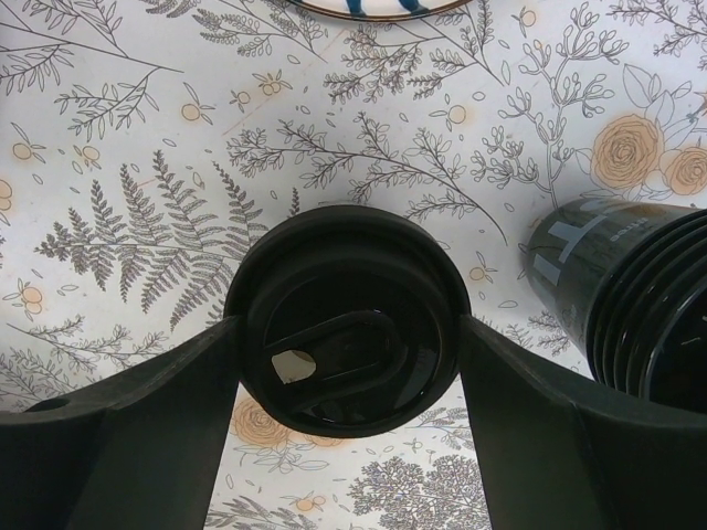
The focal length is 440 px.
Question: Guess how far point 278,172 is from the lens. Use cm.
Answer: ~22.8 centimeters

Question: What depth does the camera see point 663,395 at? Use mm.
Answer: ~140 millimeters

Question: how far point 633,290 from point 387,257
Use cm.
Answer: ~8.6 centimeters

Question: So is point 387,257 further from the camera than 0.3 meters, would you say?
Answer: Nope

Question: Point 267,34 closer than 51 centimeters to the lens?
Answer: Yep

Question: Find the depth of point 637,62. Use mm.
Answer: ~219 millimeters

